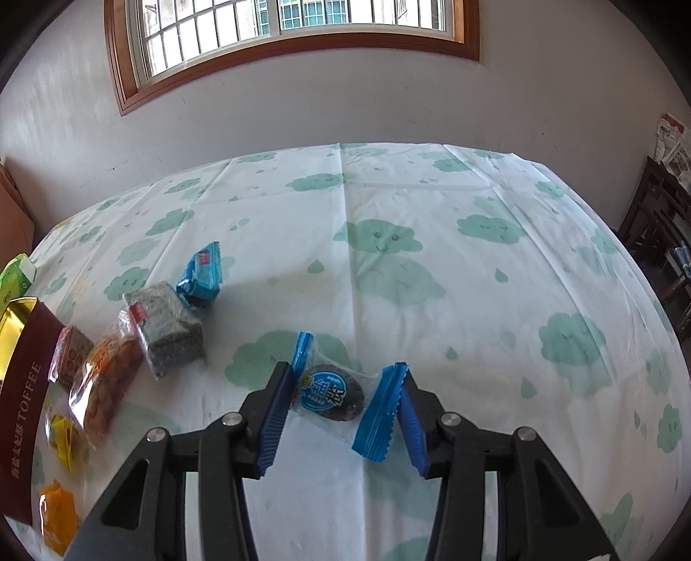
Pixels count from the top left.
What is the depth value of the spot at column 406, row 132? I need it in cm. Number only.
88.0

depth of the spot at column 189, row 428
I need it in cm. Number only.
11.2

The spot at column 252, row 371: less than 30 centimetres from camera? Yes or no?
yes

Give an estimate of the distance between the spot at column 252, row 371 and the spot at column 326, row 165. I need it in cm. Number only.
27.3

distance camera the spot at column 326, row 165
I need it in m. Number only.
0.307

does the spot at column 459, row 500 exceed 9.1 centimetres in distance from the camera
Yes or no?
no

